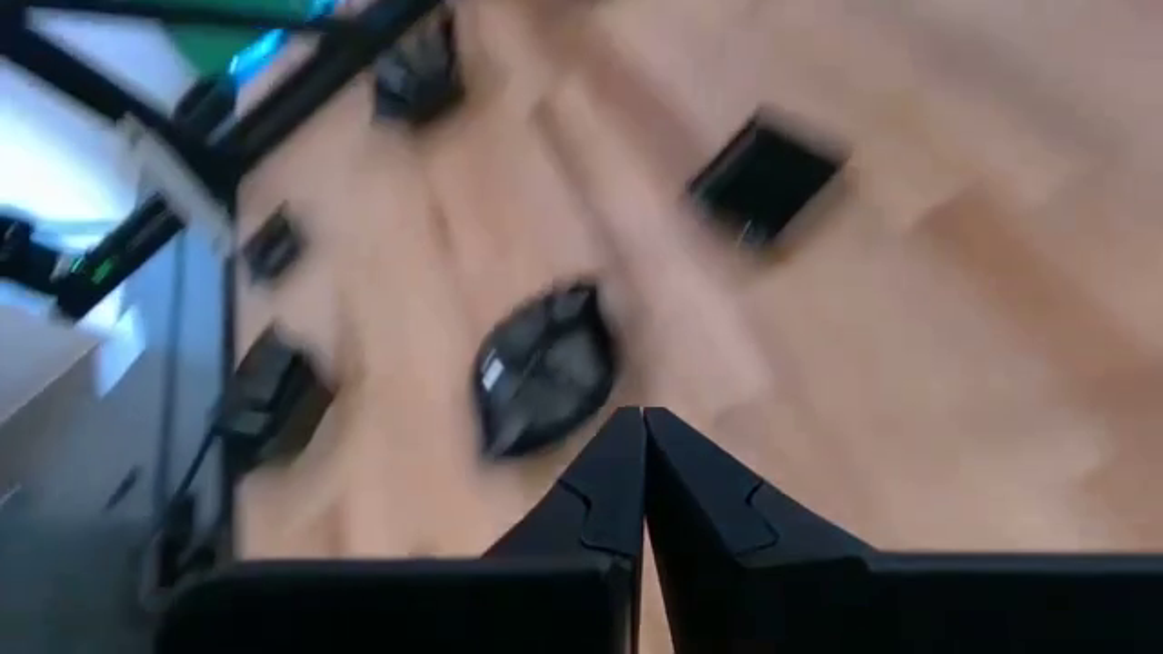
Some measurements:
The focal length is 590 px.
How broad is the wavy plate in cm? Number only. 7.9
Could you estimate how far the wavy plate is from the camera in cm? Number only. 30.1
